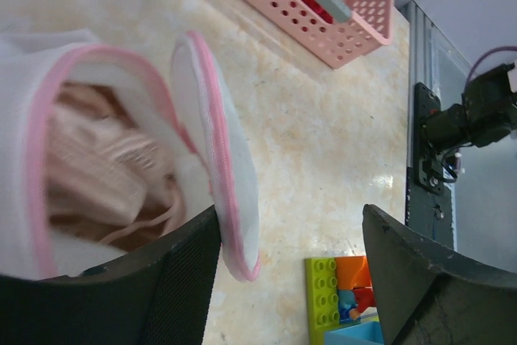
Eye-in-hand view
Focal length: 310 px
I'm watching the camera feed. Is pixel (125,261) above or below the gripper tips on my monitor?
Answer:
Below
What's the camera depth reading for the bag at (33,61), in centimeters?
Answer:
11.7
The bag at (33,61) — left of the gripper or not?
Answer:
Yes
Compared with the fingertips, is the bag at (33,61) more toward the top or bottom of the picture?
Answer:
Top
